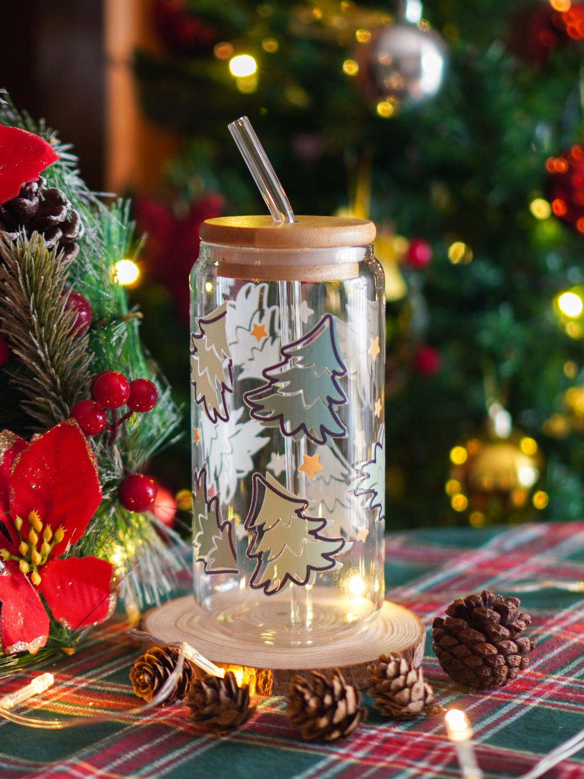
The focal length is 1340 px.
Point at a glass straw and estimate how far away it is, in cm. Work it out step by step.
Pixel: (287, 315)
Opposite edges: (244, 116), (307, 626)
Apparent span = √((307 − 244)² + (626 − 116)²) = 514 px
Actual span ≈ 20.6 cm
Depth = focal length × actual span / apparent span = 1340 × 20.6 / 514 = 53.7 cm
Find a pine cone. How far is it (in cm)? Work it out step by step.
Pixel: (482, 640)
Opposite edges: (435, 653), (530, 623)
Apparent span = √((530 − 435)² + (653 − 623)²) = 100 px
Actual span ≈ 3.9 cm
Depth = focal length × actual span / apparent span = 1340 × 3.9 / 100 = 52.3 cm
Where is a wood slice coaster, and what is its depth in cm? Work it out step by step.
Pixel: (286, 658)
Opposite edges: (144, 628), (422, 651)
Apparent span = √((422 − 144)² + (651 − 628)²) = 279 px
Actual span ≈ 11.0 cm
Depth = focal length × actual span / apparent span = 1340 × 11.0 / 279 = 52.8 cm
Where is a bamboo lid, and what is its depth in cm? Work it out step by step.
Pixel: (287, 232)
Opposite edges: (200, 232), (375, 232)
Apparent span = 375 − 200 = 175 px
Actual span ≈ 6.7 cm
Depth = focal length × actual span / apparent span = 1340 × 6.7 / 175 = 51.3 cm
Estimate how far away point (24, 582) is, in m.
0.506
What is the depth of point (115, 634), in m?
0.572
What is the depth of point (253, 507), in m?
0.531
